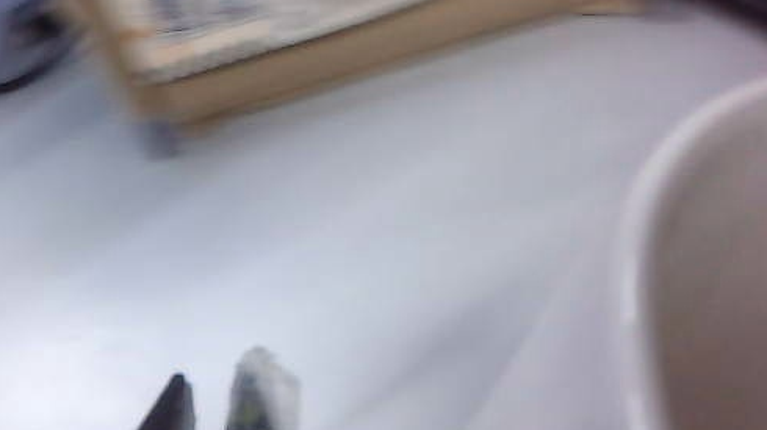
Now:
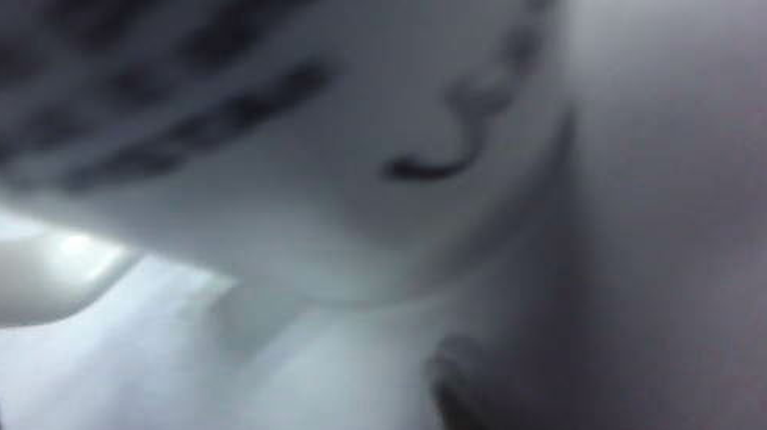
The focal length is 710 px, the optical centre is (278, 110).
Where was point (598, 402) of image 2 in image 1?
out of view
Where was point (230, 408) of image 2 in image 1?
out of view
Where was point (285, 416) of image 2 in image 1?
out of view
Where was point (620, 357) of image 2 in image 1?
out of view
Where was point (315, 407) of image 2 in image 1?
out of view
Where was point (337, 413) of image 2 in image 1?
out of view
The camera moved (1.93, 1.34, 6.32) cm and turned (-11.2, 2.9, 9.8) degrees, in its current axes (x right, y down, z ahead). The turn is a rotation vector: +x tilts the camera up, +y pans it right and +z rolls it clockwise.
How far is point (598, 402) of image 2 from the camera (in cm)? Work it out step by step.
In image 1: out of view, so can't triangulate
Depth ≈ 9.6 cm
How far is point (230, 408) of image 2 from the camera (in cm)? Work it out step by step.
In image 1: out of view, so can't triangulate
Depth ≈ 11.6 cm
